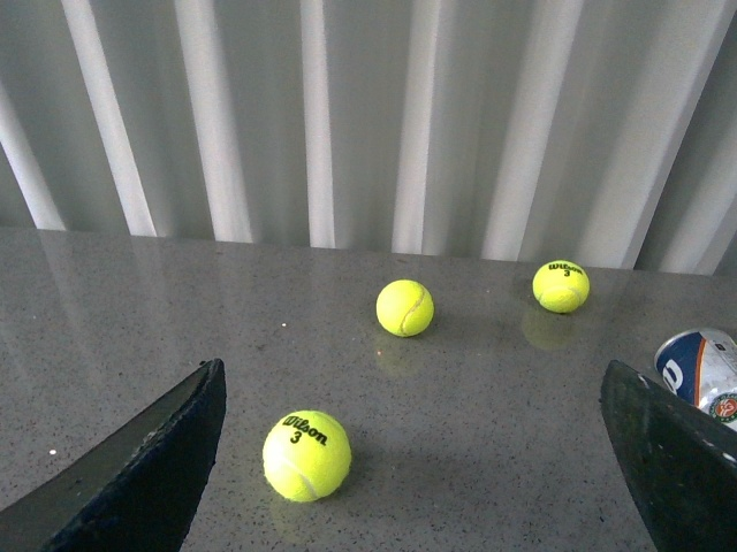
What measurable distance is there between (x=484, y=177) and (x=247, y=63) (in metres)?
0.361

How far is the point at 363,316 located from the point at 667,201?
488 mm

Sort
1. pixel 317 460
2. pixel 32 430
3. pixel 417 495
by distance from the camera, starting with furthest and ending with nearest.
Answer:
pixel 32 430
pixel 417 495
pixel 317 460

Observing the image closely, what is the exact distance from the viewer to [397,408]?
17.79 inches

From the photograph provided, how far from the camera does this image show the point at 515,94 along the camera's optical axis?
0.601 meters

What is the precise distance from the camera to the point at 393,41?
1.868 ft

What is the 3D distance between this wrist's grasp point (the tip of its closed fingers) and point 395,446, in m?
0.336

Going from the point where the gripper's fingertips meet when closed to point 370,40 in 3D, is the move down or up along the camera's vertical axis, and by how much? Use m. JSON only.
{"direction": "up", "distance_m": 0.324}

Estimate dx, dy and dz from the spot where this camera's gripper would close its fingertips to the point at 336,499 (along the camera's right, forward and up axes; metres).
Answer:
(-0.034, 0.262, -0.151)

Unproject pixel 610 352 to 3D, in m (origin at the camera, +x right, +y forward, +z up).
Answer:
(0.288, 0.542, -0.083)

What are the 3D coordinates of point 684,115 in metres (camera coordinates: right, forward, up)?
(0.406, 0.584, 0.215)

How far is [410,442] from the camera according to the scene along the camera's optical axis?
41.7cm

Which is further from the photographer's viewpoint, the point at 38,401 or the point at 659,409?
the point at 38,401

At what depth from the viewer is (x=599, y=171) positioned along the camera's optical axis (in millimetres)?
655

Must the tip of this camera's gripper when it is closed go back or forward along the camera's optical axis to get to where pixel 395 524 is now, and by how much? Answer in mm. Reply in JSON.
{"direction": "forward", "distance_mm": 247}

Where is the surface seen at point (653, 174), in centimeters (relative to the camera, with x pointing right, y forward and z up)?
(39.3, 62.8, 15.0)

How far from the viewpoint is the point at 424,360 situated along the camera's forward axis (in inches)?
20.26

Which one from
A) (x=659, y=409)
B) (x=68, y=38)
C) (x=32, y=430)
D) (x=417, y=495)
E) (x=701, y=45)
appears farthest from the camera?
(x=68, y=38)

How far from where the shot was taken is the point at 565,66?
1.849 ft

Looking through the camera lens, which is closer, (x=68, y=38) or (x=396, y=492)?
(x=396, y=492)

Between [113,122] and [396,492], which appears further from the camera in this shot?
[113,122]

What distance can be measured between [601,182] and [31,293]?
2.618ft

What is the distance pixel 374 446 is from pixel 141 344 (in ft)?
0.965

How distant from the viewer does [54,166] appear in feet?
2.335

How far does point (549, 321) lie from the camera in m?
0.592

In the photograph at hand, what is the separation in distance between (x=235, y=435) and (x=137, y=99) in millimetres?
490

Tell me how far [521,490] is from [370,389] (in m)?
0.168
